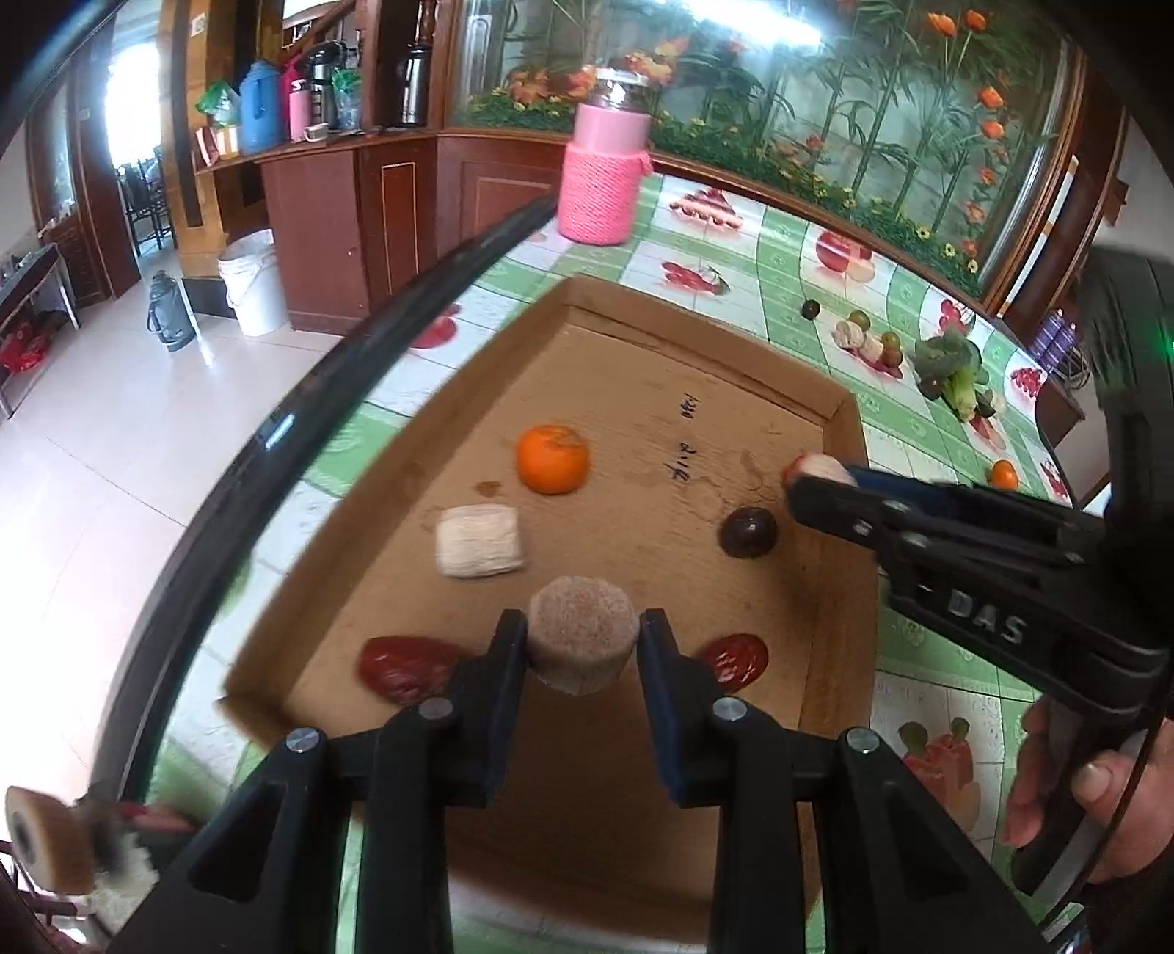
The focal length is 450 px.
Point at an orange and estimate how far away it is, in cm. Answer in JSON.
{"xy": [552, 455], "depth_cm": 18.9}
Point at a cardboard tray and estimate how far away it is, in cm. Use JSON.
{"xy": [585, 839], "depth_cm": 12.5}
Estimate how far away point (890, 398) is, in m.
0.33
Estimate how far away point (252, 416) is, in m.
1.13
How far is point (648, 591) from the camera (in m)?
0.18
